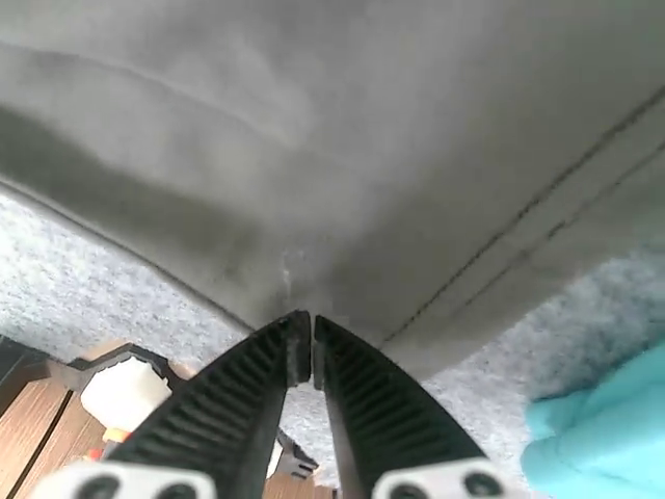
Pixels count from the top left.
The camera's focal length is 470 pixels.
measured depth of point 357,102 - 10.5 centimetres
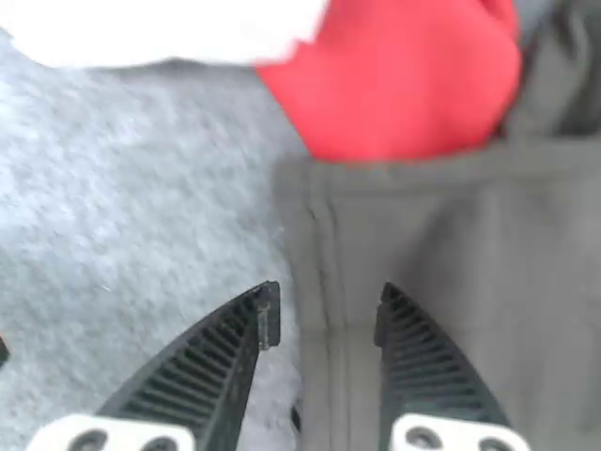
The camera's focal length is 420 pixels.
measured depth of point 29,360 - 16.8 centimetres
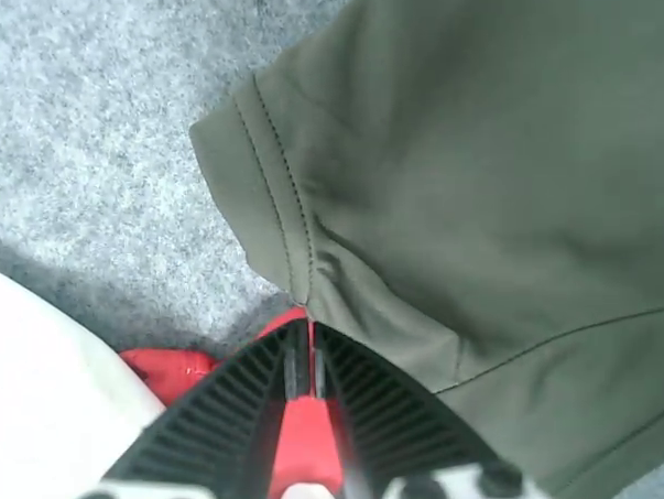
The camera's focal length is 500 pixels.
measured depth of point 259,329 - 19.2 centimetres
